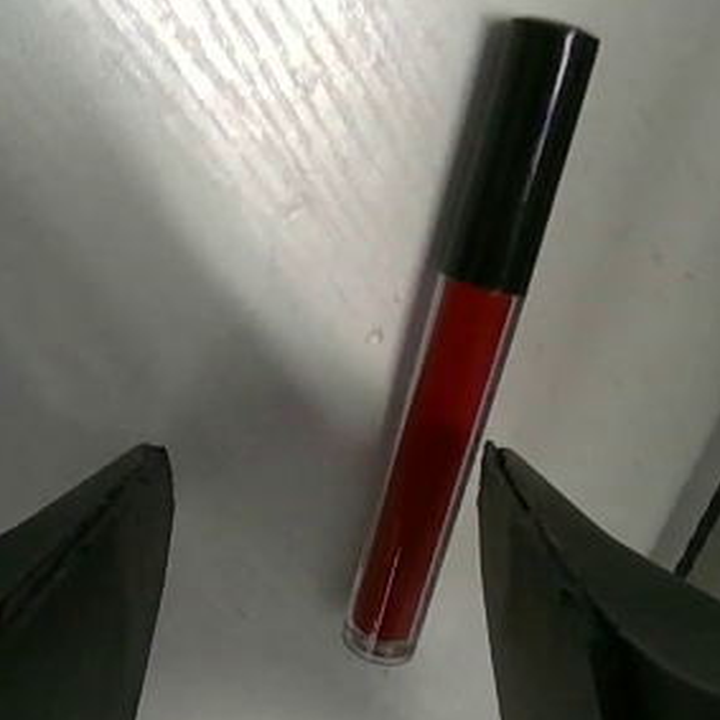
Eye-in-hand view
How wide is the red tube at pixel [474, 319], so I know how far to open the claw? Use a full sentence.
The width of the red tube at pixel [474, 319] is 0.5 inches.
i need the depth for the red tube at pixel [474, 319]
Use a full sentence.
The estimated depth of the red tube at pixel [474, 319] from the camera is 5.8 inches.
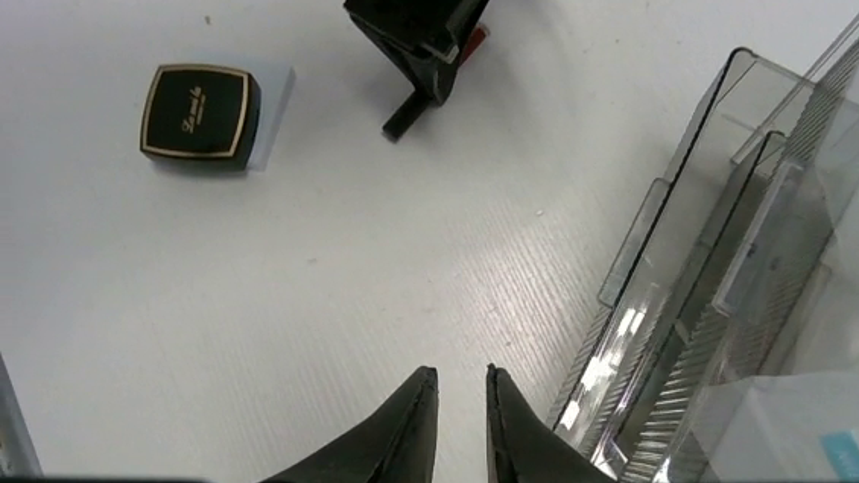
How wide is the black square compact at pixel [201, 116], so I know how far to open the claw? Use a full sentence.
The width of the black square compact at pixel [201, 116] is 2.8 inches.
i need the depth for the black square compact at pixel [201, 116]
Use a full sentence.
The estimated depth of the black square compact at pixel [201, 116] from the camera is 14.8 inches.
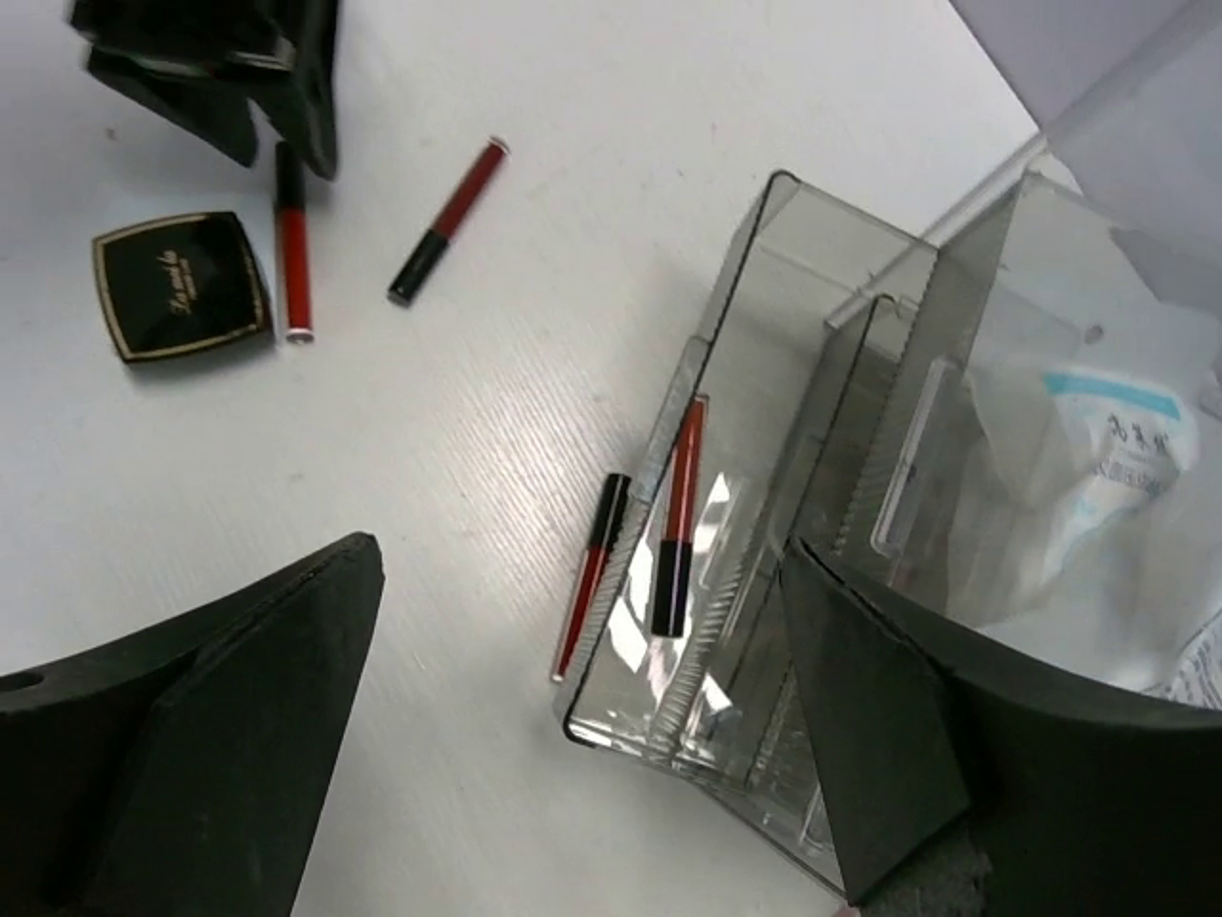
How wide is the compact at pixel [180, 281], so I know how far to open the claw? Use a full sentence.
The width of the compact at pixel [180, 281] is 2.6 inches.
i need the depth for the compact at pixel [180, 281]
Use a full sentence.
The estimated depth of the compact at pixel [180, 281] from the camera is 13.1 inches.
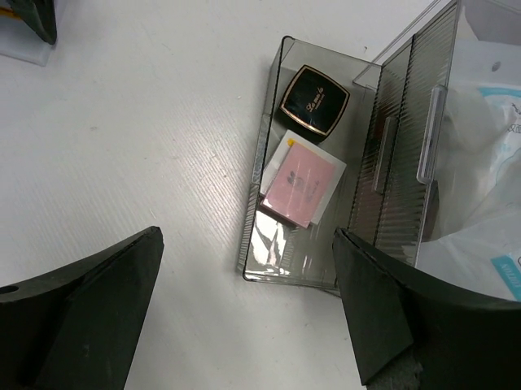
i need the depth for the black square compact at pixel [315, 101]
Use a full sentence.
The estimated depth of the black square compact at pixel [315, 101] from the camera is 13.5 inches.
